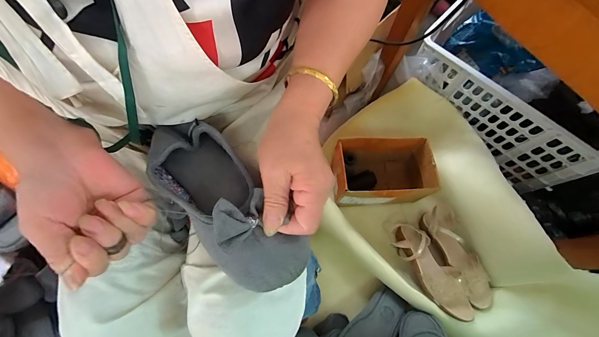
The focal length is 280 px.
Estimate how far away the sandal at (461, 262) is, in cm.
69.1
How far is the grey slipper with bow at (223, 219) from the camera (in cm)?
29.3
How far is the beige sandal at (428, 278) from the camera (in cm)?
67.6
